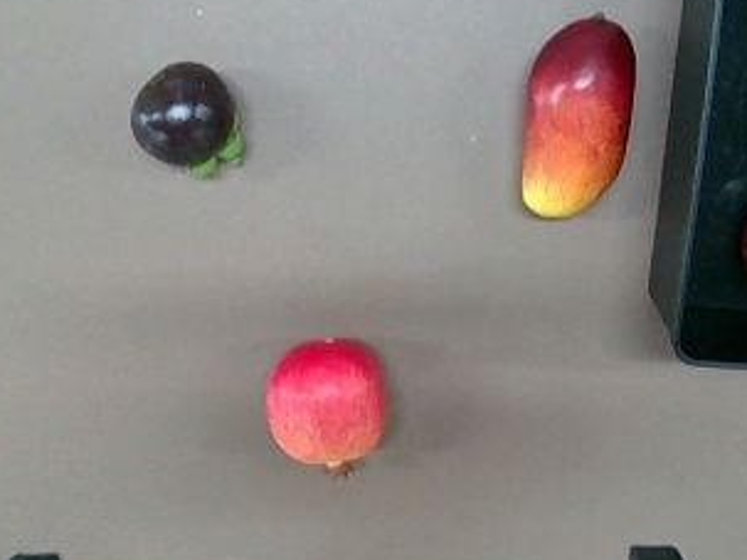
A person faces the camera. To push the dark purple fruit located at (x=183, y=114) toward the elongated red-and-yellow fruit located at (x=583, y=75), which way should they slide it, their left or right? left
Suppose a light puff of air blows the elongated red-and-yellow fruit located at (x=583, y=75) slightly toward the camera's right. Do the elongated red-and-yellow fruit located at (x=583, y=75) and the dark purple fruit located at (x=183, y=114) end up closer together or further apart? further apart
